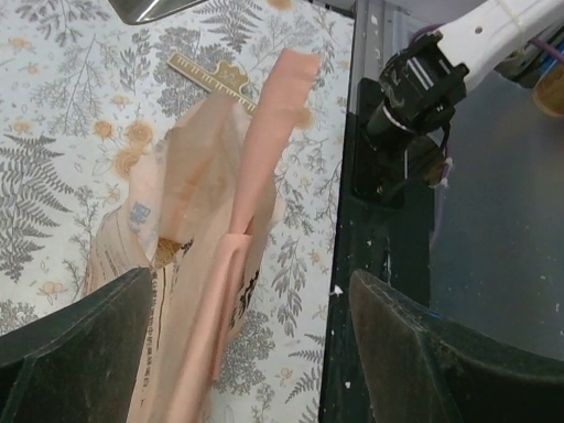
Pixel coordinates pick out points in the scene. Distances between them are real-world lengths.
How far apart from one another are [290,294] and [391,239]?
0.153 m

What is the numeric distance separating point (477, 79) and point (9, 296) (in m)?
0.501

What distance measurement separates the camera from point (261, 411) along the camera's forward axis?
387 mm

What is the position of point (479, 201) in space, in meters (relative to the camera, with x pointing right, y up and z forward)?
(0.268, 0.014, 0.603)

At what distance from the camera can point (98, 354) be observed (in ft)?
0.313

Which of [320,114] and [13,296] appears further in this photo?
[320,114]

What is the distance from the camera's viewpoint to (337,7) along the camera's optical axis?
29.19 inches

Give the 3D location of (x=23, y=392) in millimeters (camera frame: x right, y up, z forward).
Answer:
(-41, -28, 64)

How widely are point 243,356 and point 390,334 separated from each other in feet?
1.061

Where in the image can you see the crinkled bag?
(209, 236)

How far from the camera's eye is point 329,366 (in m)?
0.431

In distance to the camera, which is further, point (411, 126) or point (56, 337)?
point (411, 126)

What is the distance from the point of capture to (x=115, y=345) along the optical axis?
107 mm

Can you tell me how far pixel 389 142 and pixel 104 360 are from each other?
501 mm

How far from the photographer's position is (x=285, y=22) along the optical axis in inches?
25.17

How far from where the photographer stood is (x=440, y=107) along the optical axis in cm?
47.3

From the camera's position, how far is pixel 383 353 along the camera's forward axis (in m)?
0.110

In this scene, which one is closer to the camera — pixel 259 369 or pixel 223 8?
pixel 259 369
